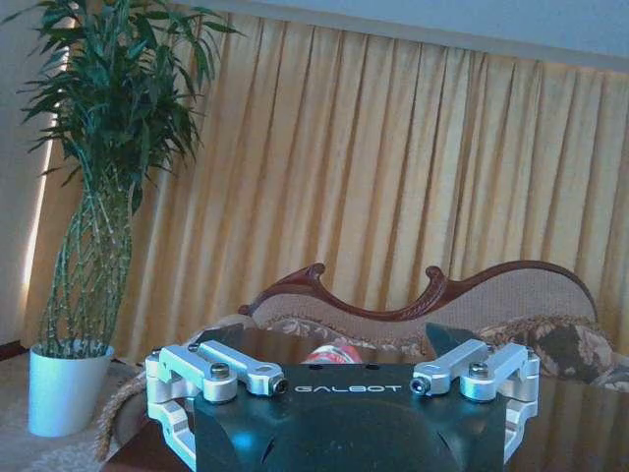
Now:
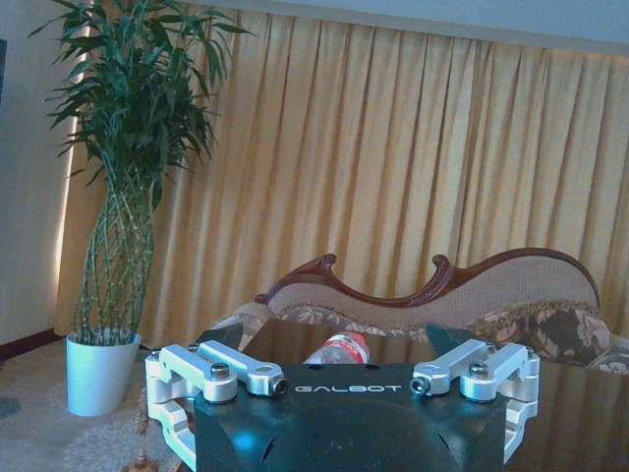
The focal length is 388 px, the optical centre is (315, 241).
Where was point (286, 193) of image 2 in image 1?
[274, 200]
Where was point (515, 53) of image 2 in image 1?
[509, 65]
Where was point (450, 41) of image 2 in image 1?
[444, 51]
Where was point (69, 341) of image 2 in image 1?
[33, 354]
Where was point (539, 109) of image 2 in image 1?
[532, 121]
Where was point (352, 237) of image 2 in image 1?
[342, 247]
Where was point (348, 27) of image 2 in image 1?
[341, 33]
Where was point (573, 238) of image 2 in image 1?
[568, 252]
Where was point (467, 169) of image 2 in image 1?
[460, 180]
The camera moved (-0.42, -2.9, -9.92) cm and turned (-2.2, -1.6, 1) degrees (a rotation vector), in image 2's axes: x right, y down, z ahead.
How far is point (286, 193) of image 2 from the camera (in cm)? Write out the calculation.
In image 1: (274, 200)
Lens distortion: small
Without the rotation = (274, 200) rotated by (2.2, 1.6, -1) degrees = (284, 186)
Disparity in y = 186 - 193 = -7 px, too small to triangulate
Estimated depth ≈ 250.0 cm
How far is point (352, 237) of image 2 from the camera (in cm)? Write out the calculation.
In image 1: (342, 247)
Lens distortion: small
Without the rotation = (342, 247) rotated by (2.2, 1.6, -1) degrees = (353, 232)
Disparity in y = 232 - 237 = -5 px, too small to triangulate
Estimated depth ≈ 247.9 cm
